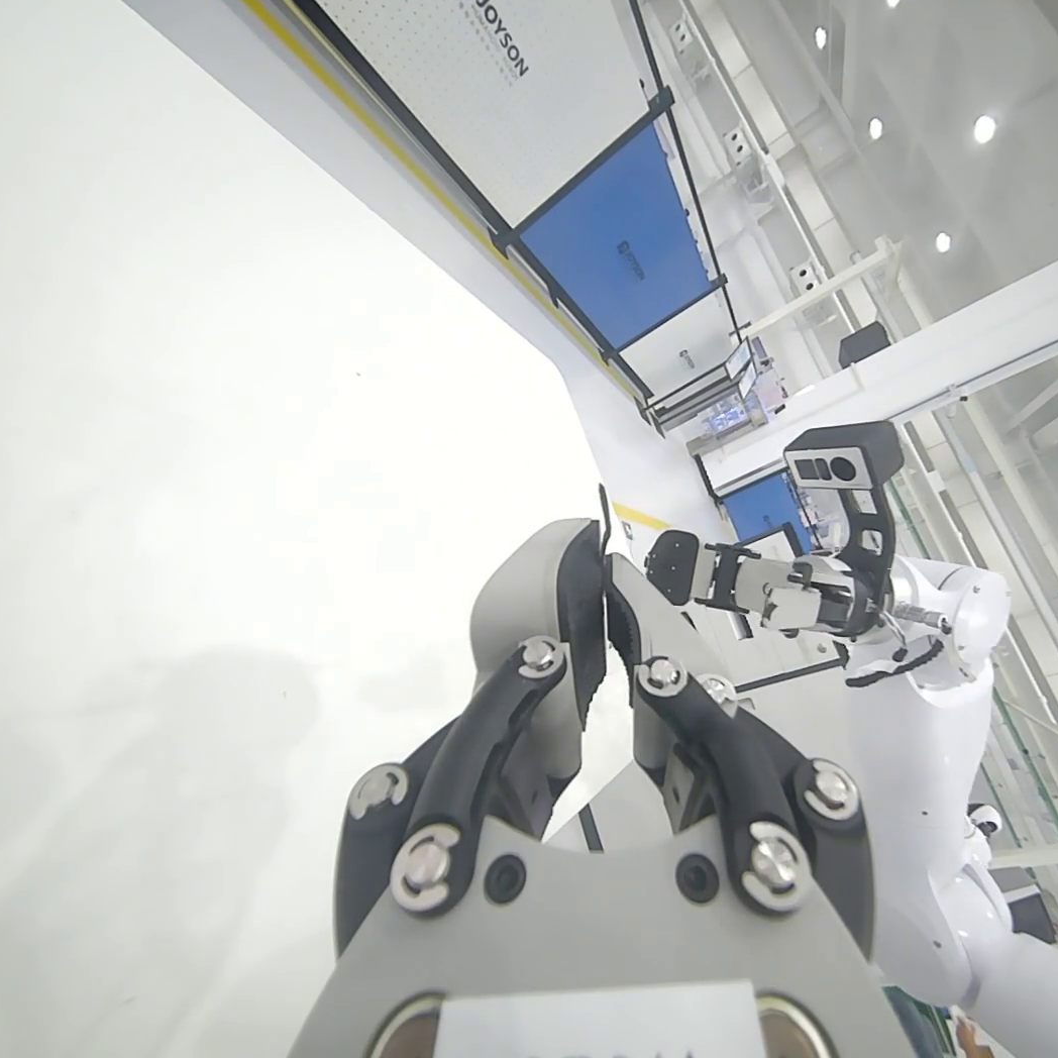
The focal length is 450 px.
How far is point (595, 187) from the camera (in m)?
1.919
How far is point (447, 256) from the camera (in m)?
1.736
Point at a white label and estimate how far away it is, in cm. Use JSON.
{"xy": [686, 1019], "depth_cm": 4.5}
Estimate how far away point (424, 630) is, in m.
0.299
